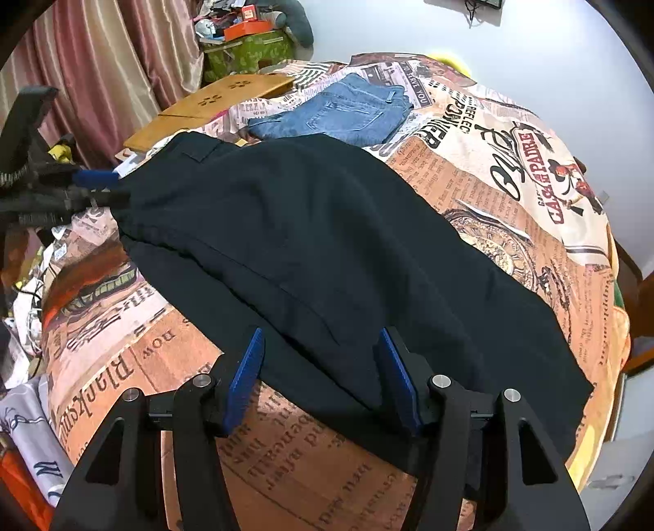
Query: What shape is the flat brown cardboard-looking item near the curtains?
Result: It looks like a flat, roughly rectangular slab.
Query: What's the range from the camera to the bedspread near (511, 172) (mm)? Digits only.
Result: 280
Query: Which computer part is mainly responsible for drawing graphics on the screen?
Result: The graphics card (GPU)
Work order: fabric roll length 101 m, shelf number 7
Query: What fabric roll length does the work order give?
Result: The fabric roll length is 101 m.
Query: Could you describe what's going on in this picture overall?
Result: A large dark garment or cloth is spread over a bed covered with a newspaper-style printed sheet, and a smaller piece of blue denim lies behind it. Black gripper jaws with blue strips reach in from the bottom, and similar black and blue hardware shows at the left edge. Striped shiny curtains hang in the upper left, beside a pale wall.
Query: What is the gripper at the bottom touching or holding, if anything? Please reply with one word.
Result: Cloth
